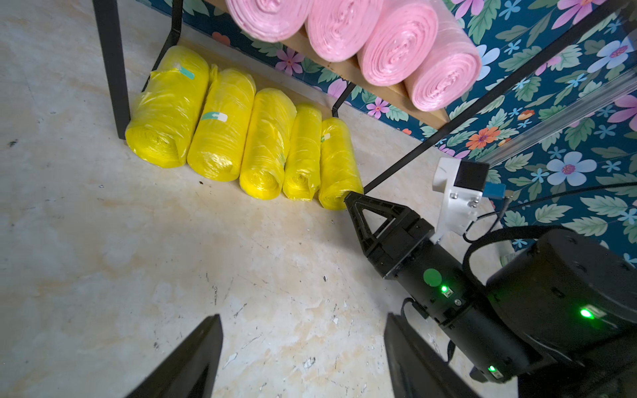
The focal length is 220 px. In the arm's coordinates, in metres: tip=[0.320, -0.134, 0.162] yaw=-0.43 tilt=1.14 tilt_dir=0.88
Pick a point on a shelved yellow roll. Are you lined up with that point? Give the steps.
Shelved yellow roll: pixel (273, 116)
Where the gripper would land if it went straight down: (229, 346)
Error right in the picture: about -0.006 m (measured parallel to the ground, though from here the point appears right of the landing spot)
Error up in the picture: about 0.222 m
Picture right, in the arm's axes = (cos(yaw), sin(yaw)) = (cos(-0.43), sin(-0.43)) = (0.909, -0.417)
Picture up, in the arm's axes = (-sin(yaw), cos(yaw)) = (0.417, 0.909)
Move = error right * picture right + error up * picture up = -0.006 * (0.909, -0.417) + 0.222 * (0.417, 0.909) = (0.087, 0.204) m
New position = tip + move = (0.320, -0.134) + (0.087, 0.204) = (0.407, 0.070) m
Distance to move = sqrt(0.087^2 + 0.204^2) = 0.222 m
Lined up (within 0.02 m)? 0.222 >= 0.02, so no
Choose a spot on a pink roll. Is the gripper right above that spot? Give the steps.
Pink roll: pixel (448, 72)
Where the gripper would land if it went straight down: (229, 346)
Error right in the picture: about 0.079 m
Error up in the picture: about 0.152 m
Picture right, in the arm's axes = (cos(yaw), sin(yaw)) = (cos(-0.43), sin(-0.43)) = (0.909, -0.417)
Picture up, in the arm's axes = (-sin(yaw), cos(yaw)) = (0.417, 0.909)
Move = error right * picture right + error up * picture up = 0.079 * (0.909, -0.417) + 0.152 * (0.417, 0.909) = (0.135, 0.105) m
New position = tip + move = (0.320, -0.134) + (0.135, 0.105) = (0.455, -0.029) m
Distance to move = sqrt(0.135^2 + 0.105^2) = 0.171 m
Lined up (within 0.02 m)? 0.171 >= 0.02, so no
